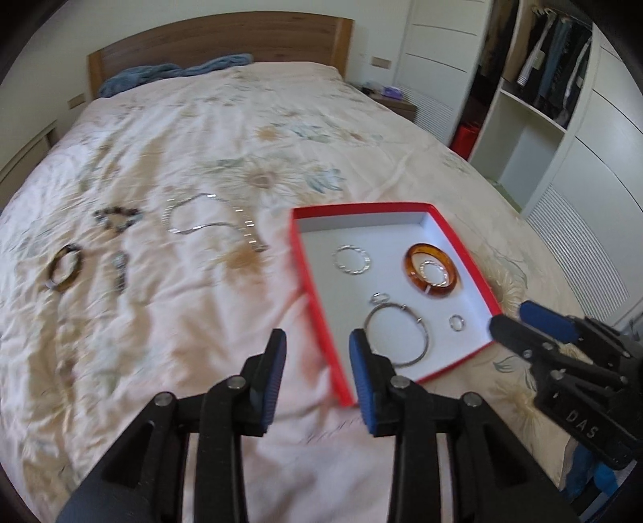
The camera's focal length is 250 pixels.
Q1. Estimate how far pixel 156,341 lies from pixel 425,296 in the physical scene.
A1. about 291 millimeters

Q2. From the camera, how far is pixel 425,296?
A2. about 267 millimeters

Q3. When you look at this photo, can you tell me which of the two, pixel 191,133 or pixel 499,272, is positioned farther away from the camera that took it?
A3. pixel 191,133

Q4. camera to pixel 293,260 distance pls
A4. about 271 millimeters

Q5. Which is at a greater distance from the camera, pixel 156,341 or pixel 371,231?
A5. pixel 371,231

Q6. How far off is pixel 216,326 from whoever took this picture?
A6. about 218 millimeters

